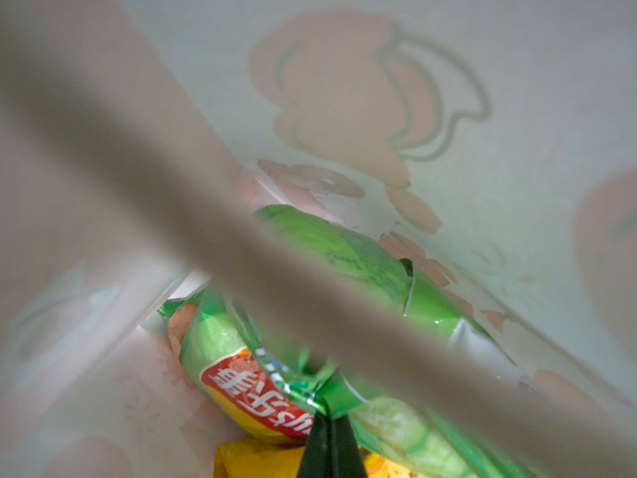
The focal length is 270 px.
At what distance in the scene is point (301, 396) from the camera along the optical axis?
0.288 ft

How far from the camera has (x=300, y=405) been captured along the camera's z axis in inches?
3.46

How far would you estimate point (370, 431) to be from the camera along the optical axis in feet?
0.314

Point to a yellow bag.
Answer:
[254, 459]

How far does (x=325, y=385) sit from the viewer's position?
0.287 ft

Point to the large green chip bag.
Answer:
(354, 253)

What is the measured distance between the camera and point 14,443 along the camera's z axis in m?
0.147

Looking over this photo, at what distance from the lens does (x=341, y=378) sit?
0.091 meters

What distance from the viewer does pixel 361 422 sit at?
9.4 cm
